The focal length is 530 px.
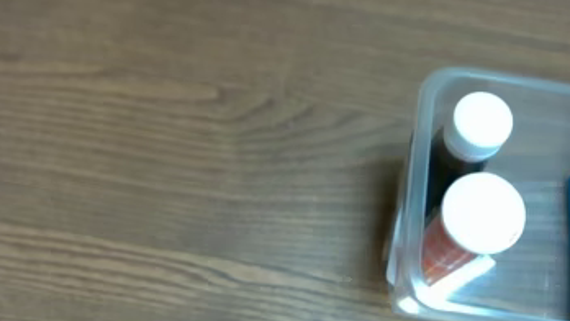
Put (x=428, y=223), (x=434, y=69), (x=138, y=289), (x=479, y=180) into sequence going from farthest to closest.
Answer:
(x=434, y=69), (x=138, y=289), (x=428, y=223), (x=479, y=180)

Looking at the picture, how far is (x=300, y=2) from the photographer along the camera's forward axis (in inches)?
16.75

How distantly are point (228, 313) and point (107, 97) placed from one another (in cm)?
17.6

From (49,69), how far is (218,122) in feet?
0.419

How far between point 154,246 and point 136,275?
22mm

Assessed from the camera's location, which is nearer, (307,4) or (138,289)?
(138,289)

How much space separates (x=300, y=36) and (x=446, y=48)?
11.2 cm

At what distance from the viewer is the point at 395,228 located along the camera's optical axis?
13.82 inches

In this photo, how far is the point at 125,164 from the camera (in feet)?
1.211

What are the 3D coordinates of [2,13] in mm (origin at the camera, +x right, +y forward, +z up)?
(-208, 416, 107)

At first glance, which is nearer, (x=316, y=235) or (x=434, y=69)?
(x=316, y=235)

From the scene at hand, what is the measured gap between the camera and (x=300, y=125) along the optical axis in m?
0.383

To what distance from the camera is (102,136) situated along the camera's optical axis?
1.237 ft

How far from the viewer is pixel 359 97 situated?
1.290 feet

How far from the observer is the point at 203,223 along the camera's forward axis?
0.353 metres

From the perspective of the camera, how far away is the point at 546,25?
42.3 centimetres

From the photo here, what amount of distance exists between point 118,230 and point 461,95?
0.228 m

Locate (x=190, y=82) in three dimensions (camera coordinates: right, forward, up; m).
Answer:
(-0.067, 0.395, 0.055)

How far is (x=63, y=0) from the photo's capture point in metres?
0.422

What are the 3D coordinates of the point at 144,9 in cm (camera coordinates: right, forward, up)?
(-10.4, 42.0, 11.3)

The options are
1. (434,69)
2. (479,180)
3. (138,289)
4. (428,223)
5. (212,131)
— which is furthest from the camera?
(434,69)

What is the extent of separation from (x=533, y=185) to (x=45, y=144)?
0.340 m
